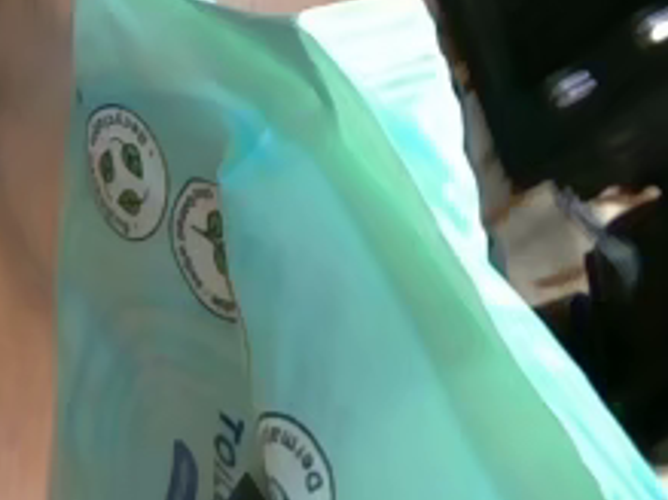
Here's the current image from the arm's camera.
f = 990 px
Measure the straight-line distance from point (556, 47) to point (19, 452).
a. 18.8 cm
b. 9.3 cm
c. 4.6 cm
a.
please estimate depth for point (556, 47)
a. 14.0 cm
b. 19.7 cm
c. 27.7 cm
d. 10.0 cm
b.
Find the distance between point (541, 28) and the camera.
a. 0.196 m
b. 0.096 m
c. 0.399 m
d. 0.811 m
a.
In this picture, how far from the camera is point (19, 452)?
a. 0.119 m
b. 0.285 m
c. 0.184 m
b.
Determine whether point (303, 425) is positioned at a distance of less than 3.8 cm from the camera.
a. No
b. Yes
a.
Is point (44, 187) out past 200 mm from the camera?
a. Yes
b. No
a.
